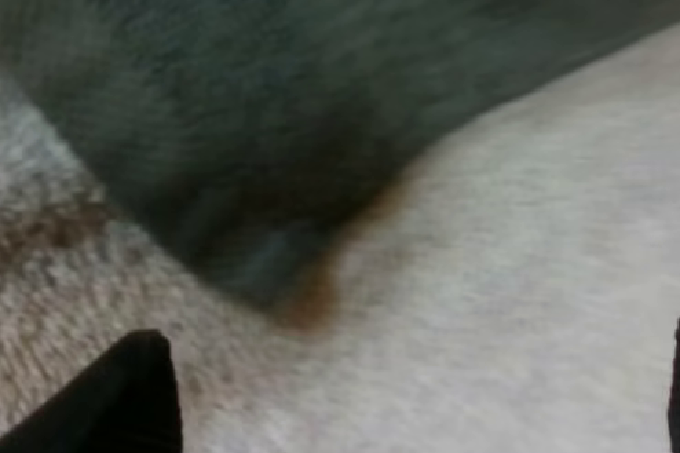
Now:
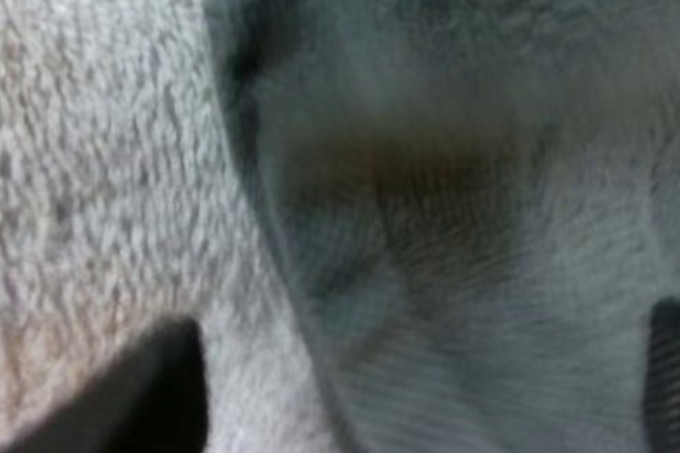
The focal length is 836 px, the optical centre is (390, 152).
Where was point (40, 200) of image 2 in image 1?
out of view
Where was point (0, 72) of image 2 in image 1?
out of view
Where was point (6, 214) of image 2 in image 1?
out of view
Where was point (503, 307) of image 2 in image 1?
out of view
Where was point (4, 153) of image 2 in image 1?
out of view
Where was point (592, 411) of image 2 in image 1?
out of view
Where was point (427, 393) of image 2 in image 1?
out of view
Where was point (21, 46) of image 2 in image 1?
out of view
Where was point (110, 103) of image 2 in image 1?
out of view
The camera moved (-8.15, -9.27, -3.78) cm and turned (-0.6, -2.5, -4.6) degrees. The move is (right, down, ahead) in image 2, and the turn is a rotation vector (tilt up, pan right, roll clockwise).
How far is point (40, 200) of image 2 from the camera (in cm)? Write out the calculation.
Match in image 1: out of view, so can't triangulate
Estimated depth ≈ 12.4 cm
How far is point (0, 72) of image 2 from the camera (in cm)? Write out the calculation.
Match in image 1: out of view, so can't triangulate
Estimated depth ≈ 11.8 cm
